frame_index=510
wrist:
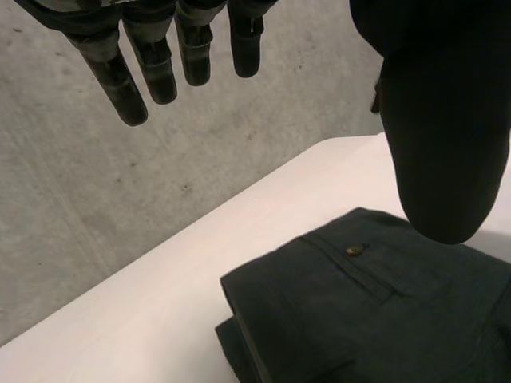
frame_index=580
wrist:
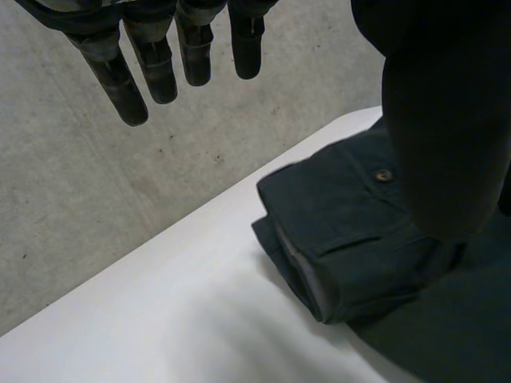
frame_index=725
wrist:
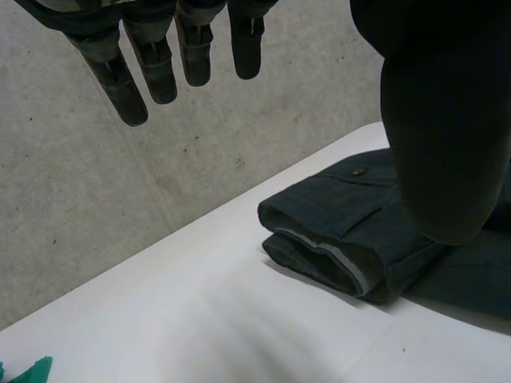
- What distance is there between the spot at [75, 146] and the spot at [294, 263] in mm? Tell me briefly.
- Straight line: 496mm.
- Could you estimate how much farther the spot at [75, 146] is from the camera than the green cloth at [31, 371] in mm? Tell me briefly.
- 238mm behind.
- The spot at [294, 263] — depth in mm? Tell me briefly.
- Estimated at 341mm.
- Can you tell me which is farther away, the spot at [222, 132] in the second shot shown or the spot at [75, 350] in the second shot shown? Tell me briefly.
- The spot at [222, 132] in the second shot shown sits farther back.
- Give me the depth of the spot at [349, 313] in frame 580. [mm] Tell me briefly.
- The camera is 229mm from the spot at [349, 313] in frame 580.
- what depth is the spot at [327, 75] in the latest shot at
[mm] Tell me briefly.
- About 883mm.
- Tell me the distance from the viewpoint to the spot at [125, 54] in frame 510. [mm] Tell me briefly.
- Maybe 573mm.
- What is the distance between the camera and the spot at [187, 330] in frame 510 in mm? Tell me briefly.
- About 369mm.
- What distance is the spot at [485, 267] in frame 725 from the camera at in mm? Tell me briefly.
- The camera is 251mm from the spot at [485, 267] in frame 725.
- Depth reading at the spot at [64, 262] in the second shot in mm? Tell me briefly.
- Approximately 587mm.
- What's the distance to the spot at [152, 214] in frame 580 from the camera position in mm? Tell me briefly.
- 668mm.
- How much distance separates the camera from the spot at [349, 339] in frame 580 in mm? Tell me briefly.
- I'd say 227mm.
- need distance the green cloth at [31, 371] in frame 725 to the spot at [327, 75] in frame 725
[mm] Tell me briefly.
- I get 885mm.
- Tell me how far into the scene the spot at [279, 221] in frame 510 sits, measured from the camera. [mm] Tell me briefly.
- The camera is 534mm from the spot at [279, 221] in frame 510.
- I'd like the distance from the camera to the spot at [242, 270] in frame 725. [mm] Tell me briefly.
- Its depth is about 404mm.
